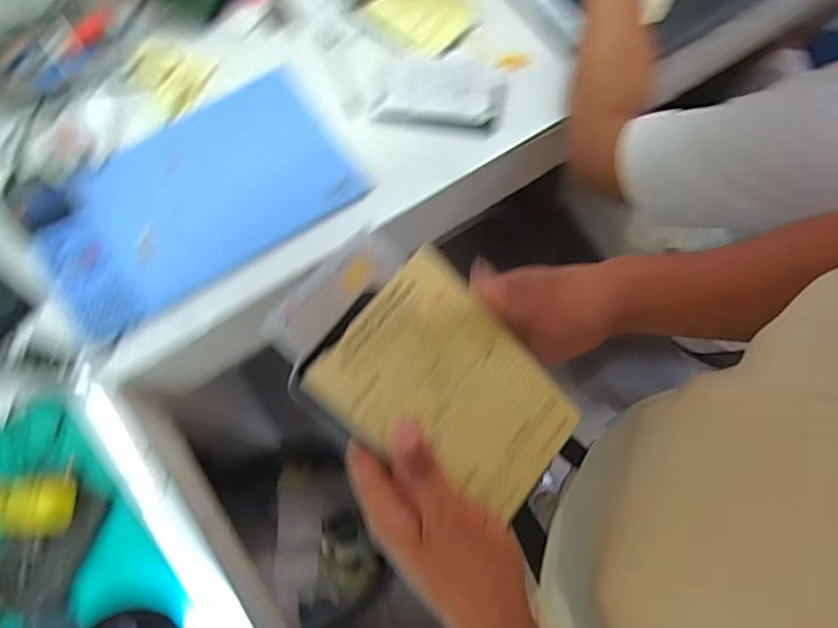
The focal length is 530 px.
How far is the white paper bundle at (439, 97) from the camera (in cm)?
69.3
